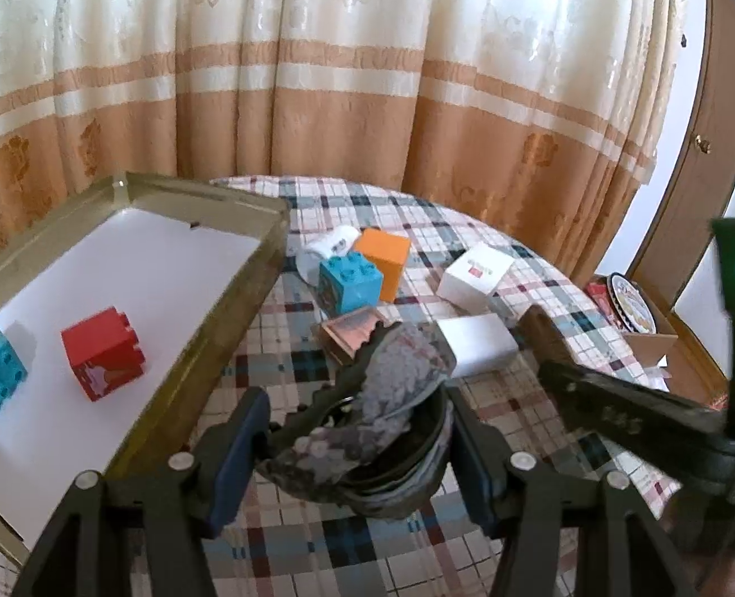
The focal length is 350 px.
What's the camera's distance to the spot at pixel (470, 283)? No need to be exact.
The z-distance from the camera to the spot at pixel (470, 283) is 258 millimeters.
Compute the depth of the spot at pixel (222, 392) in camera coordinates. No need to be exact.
The scene depth at the spot at pixel (222, 392) is 179 millimeters.
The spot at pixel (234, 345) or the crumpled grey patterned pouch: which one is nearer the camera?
The nearer to the camera, of the spot at pixel (234, 345) and the crumpled grey patterned pouch, is the crumpled grey patterned pouch.
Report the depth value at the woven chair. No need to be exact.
This photo doesn't show any woven chair.
